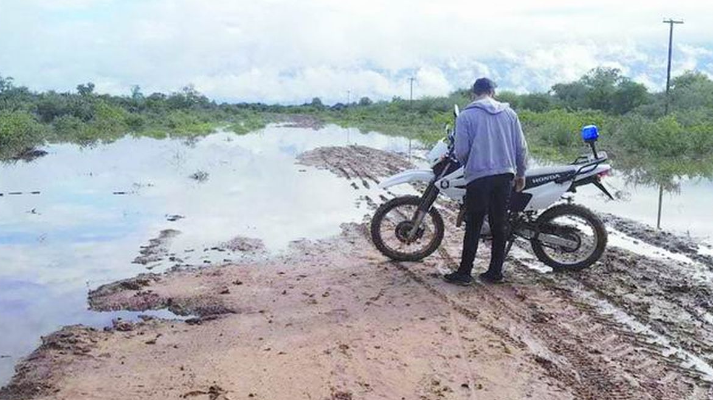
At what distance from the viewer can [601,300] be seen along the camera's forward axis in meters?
6.07

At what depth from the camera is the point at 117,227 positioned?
10480 mm

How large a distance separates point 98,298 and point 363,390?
11.3 feet

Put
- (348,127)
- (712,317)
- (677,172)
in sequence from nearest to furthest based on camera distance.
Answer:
(712,317)
(677,172)
(348,127)

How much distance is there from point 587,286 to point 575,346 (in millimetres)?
1702

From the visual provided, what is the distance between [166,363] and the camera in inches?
188

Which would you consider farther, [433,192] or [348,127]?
[348,127]

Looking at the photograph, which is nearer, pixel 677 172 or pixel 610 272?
pixel 610 272

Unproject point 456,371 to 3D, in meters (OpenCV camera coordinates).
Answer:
(0.64, 1.11, 4.51)

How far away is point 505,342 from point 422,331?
0.61m

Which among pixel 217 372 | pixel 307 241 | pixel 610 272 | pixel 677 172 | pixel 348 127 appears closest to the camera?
pixel 217 372

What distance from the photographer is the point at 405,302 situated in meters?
6.04

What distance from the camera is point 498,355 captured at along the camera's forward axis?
479 cm

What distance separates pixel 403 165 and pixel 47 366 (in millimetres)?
14762

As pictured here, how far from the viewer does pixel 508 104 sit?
22.4 feet

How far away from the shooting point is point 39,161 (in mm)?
22357

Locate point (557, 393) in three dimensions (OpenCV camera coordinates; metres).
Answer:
(1.19, 1.15, 4.17)

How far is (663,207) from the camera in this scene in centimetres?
1201

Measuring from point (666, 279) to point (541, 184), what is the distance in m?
1.45

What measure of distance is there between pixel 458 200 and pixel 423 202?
0.35 m

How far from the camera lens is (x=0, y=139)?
29237 mm

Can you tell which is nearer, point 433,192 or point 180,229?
point 433,192

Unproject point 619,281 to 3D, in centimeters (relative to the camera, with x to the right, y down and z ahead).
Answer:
(246, 77, 662)
